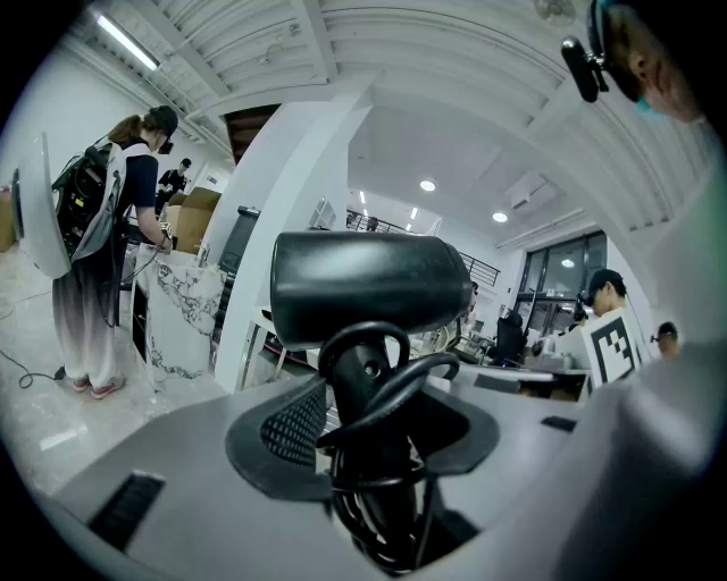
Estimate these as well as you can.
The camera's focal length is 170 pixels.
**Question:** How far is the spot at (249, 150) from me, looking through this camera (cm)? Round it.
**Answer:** 127 centimeters

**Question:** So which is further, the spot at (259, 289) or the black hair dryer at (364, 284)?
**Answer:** The spot at (259, 289)

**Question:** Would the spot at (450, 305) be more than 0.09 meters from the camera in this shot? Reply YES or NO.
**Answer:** YES

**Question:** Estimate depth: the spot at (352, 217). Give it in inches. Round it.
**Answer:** 248 inches

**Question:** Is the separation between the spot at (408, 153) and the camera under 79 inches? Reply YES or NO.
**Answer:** NO

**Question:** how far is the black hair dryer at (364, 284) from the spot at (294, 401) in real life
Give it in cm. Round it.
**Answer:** 7 centimeters

